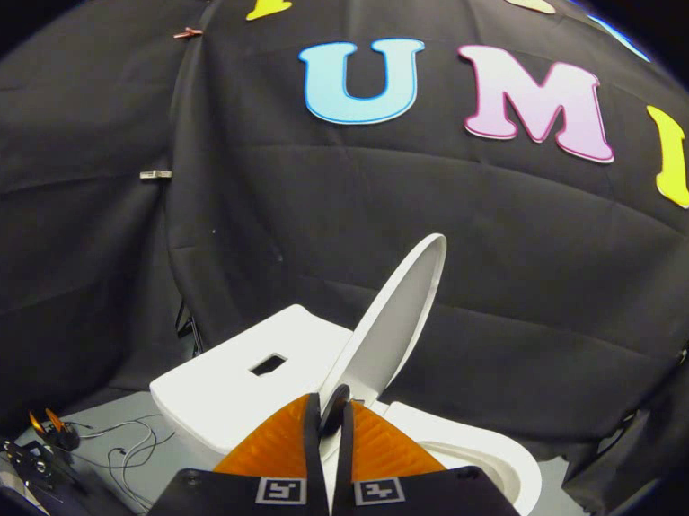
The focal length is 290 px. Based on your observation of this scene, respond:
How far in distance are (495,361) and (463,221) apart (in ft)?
1.393

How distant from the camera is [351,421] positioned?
11.0 centimetres

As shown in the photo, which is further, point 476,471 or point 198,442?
point 198,442

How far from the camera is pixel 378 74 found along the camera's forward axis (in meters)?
0.610

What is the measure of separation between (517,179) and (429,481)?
66.9cm

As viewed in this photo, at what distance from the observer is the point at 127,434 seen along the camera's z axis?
68.1 cm

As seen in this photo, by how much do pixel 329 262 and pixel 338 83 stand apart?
1.893 ft

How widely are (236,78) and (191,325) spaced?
109.2 centimetres

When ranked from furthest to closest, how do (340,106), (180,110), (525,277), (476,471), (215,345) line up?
(215,345) > (180,110) > (340,106) > (525,277) > (476,471)

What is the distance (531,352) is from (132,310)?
1.326 m

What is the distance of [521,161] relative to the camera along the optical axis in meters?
0.535

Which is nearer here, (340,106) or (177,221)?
(340,106)

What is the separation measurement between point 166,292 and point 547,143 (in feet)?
4.300

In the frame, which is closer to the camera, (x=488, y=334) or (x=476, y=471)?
(x=476, y=471)

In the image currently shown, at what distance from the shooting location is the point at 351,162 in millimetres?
709

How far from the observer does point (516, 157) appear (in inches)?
21.20

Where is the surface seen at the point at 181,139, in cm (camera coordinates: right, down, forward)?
(-57.2, -50.8, 86.6)

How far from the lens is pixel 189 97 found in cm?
81.7

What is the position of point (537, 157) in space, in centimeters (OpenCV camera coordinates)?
(42.7, -26.7, 51.6)

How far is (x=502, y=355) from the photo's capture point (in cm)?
65.0

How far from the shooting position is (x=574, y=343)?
554 mm

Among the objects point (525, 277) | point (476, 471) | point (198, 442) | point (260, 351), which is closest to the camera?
point (476, 471)

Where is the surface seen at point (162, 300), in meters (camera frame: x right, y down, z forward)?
(-0.703, 0.172, 0.972)
